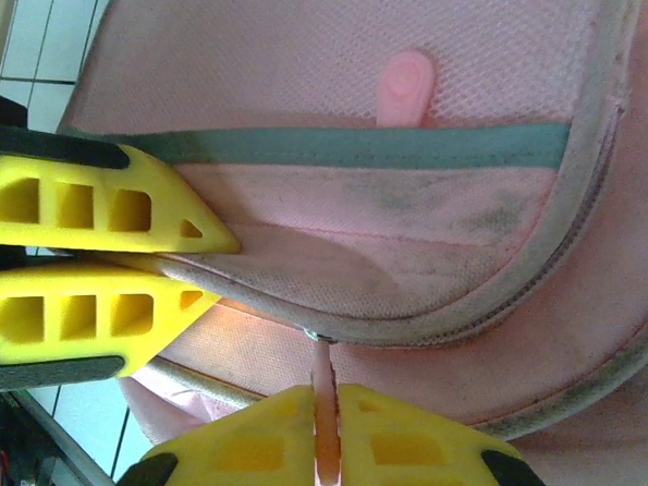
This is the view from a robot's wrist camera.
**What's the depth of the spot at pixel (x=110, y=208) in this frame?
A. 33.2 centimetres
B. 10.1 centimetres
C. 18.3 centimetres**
B

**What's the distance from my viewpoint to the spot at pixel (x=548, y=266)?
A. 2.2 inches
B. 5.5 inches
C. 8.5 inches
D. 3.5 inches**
D

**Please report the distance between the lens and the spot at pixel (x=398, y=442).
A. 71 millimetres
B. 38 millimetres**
A

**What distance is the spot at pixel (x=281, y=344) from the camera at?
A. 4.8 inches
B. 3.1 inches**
A

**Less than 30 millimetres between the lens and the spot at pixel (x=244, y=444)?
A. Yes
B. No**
B

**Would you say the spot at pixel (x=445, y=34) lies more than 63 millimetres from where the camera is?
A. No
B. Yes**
B

